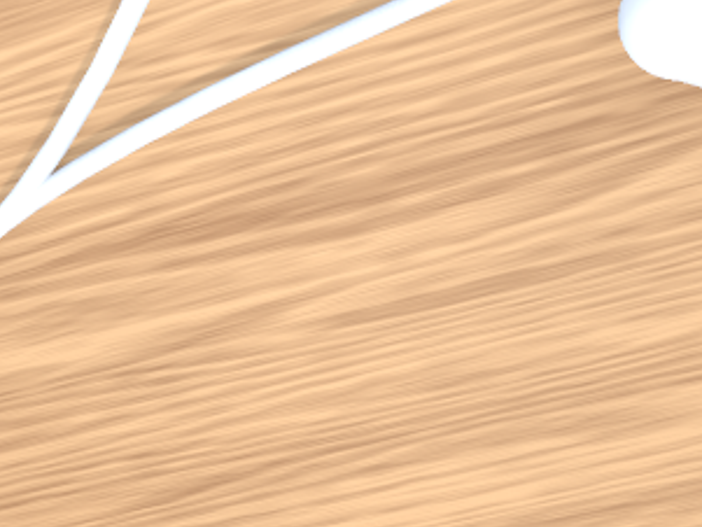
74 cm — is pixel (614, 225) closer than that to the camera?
Yes
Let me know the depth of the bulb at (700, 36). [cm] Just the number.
24.7
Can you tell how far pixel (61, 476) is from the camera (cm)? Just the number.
36.4
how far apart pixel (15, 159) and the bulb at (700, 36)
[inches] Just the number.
6.6
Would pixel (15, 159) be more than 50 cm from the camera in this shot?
No
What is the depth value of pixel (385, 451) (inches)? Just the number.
14.1
